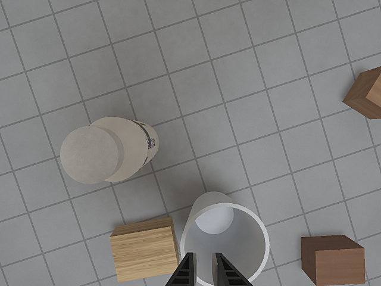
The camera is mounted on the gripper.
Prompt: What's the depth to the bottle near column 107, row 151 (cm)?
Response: 13.3

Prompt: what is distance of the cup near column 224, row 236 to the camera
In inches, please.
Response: 10.3

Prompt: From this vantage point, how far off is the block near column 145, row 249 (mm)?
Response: 246

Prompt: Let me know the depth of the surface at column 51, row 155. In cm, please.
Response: 26.8

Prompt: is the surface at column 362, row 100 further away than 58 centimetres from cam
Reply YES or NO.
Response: NO

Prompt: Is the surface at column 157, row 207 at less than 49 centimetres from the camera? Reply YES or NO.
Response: YES

